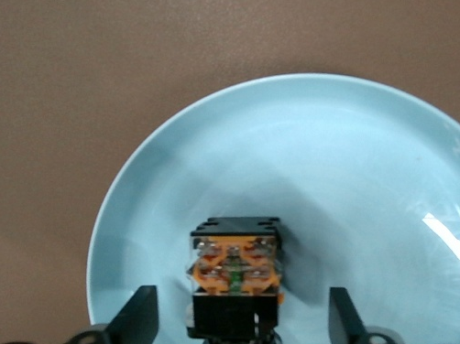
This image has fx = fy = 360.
Which way is the blue plate at [401, 212] from the fingertips, left or right, and how far? (in mm) A rough figure will do.
I'd say 69 millimeters to the right.

Check the wrist cam and decide if the hand goes up or down to aim at the blue plate at [401, 212].
Direction: up.

